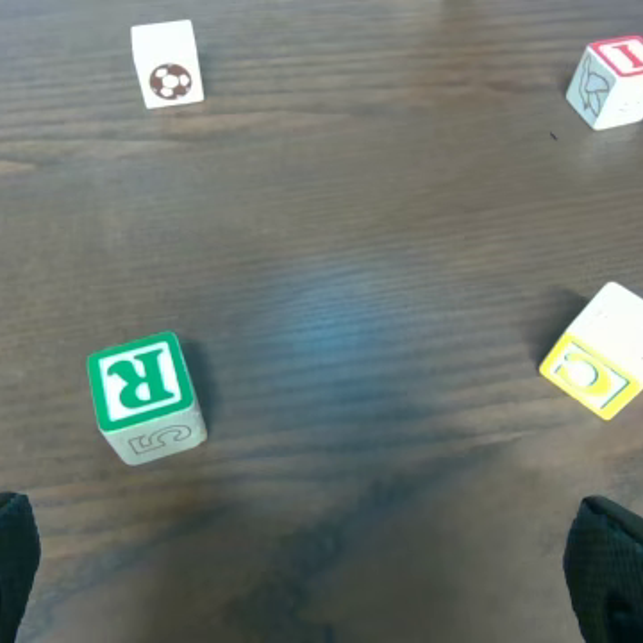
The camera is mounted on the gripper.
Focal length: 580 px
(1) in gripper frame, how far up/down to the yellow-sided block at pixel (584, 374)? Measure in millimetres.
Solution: Down by 32 mm.
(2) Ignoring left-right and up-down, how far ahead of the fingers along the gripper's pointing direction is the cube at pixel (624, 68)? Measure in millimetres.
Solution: Approx. 225 mm.
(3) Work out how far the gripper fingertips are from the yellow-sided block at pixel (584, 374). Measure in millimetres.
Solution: Approx. 146 mm.
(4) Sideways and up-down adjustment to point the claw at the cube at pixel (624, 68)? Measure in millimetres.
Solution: Right by 154 mm and up by 60 mm.
